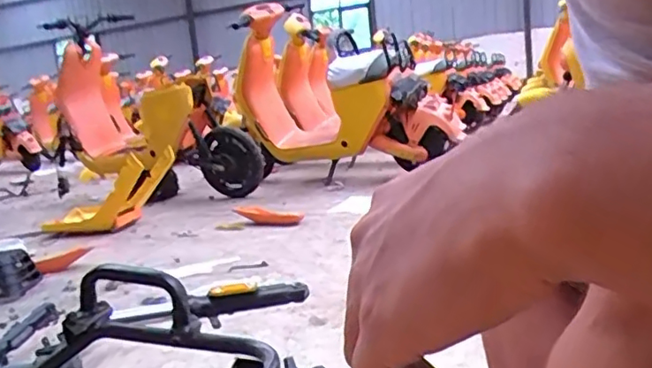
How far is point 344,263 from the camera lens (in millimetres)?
1895

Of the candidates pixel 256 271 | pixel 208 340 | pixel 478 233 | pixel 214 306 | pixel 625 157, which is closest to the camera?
pixel 625 157

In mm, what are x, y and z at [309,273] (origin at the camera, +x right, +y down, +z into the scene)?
(-49, 271, 1827)

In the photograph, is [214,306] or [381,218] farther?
[214,306]

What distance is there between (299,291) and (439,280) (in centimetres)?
80.2

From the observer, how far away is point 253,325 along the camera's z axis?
1381 mm

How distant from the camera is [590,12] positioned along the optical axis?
0.268m

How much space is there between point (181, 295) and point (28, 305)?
141.6 centimetres

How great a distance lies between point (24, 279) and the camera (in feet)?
6.463

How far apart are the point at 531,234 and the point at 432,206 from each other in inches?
1.47

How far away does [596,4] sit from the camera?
0.867 ft

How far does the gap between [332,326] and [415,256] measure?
1230mm

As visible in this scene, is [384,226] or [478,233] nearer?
[478,233]

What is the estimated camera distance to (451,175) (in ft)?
0.604

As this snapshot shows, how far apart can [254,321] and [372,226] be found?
1.212 m

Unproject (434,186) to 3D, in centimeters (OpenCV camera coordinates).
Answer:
(3.4, 0.1, 18.9)

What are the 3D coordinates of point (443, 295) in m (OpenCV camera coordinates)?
(0.035, 0.034, 0.182)

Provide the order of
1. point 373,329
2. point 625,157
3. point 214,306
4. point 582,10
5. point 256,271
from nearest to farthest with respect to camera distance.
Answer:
1. point 625,157
2. point 373,329
3. point 582,10
4. point 214,306
5. point 256,271

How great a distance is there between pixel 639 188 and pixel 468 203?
0.046 m

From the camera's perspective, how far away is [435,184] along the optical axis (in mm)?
189

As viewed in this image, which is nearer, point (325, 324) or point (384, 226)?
point (384, 226)

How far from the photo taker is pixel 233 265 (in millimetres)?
1982

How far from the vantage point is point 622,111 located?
147mm
